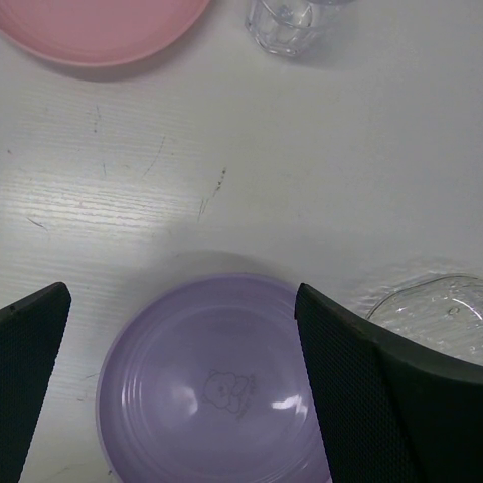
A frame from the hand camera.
If you covered the left half of this photo with your hand, would most of the pink plate at column 71, row 32 still be visible?
Answer: no
Sliding the camera sideways to centre the pink plate at column 71, row 32, which way should it move, right or left?
Answer: left
